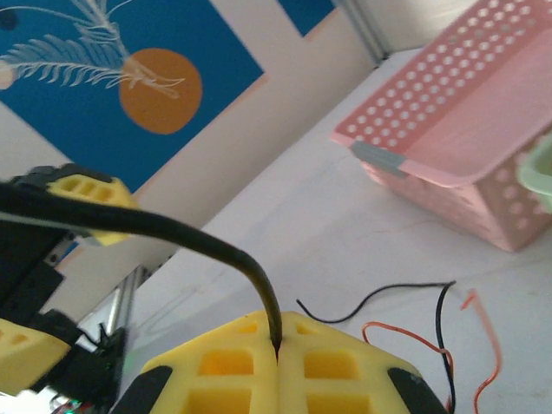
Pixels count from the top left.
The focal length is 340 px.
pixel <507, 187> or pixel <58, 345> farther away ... Pixel <507, 187>
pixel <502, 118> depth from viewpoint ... 33.5 cm
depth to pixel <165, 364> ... 6.5 cm
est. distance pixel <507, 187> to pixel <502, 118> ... 17.3 cm
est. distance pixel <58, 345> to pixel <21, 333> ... 1.7 cm
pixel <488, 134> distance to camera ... 33.2 cm
